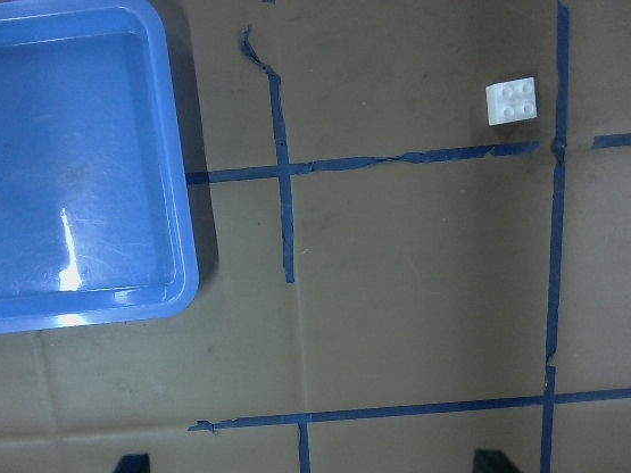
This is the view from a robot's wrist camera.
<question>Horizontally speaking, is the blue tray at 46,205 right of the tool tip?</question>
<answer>no</answer>
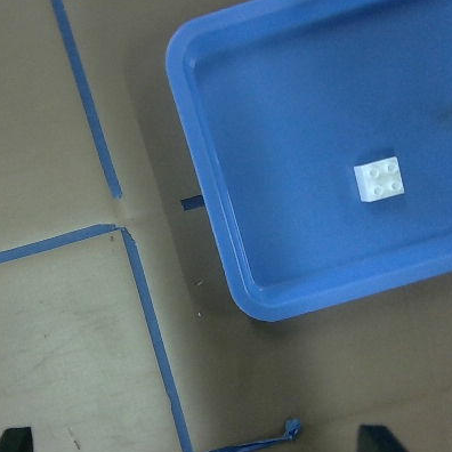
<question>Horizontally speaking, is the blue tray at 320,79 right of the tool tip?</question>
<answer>yes</answer>
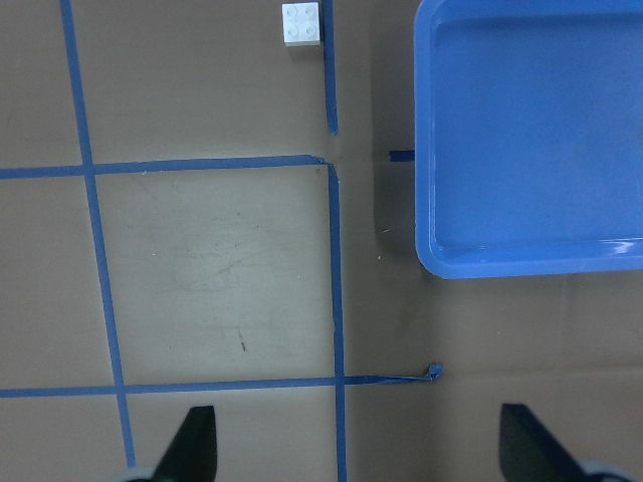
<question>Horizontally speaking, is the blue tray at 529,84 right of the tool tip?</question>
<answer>yes</answer>
